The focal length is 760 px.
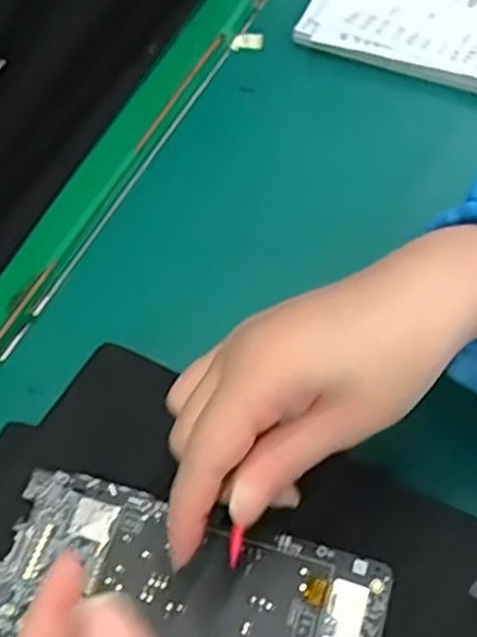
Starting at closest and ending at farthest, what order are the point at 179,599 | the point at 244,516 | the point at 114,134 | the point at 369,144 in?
1. the point at 244,516
2. the point at 179,599
3. the point at 114,134
4. the point at 369,144

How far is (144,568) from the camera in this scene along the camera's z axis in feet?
0.986

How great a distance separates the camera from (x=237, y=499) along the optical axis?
258mm

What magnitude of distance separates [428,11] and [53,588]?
452mm

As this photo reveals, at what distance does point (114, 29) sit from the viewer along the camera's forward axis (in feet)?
1.480

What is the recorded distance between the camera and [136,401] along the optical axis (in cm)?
34.6

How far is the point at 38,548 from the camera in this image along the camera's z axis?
305 millimetres

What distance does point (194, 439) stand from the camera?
260 mm

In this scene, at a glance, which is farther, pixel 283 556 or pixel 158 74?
pixel 158 74

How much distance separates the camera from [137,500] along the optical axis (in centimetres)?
31.7

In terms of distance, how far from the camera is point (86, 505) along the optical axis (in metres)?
0.315

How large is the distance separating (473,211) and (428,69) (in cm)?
23.7

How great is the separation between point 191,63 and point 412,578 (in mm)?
349

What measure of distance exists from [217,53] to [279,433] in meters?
0.331

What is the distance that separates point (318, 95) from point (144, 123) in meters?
0.116

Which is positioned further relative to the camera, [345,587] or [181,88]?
[181,88]

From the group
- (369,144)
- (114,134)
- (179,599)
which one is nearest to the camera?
(179,599)

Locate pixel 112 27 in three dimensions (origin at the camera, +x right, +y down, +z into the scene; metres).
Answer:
(-0.070, -0.162, 0.450)

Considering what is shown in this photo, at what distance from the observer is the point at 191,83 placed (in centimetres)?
50.3

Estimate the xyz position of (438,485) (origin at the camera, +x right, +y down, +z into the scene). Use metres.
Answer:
(0.108, 0.090, 0.396)

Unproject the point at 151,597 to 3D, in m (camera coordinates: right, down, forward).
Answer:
(-0.035, 0.111, 0.293)

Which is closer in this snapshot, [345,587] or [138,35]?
[345,587]

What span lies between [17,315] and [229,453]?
18.6cm
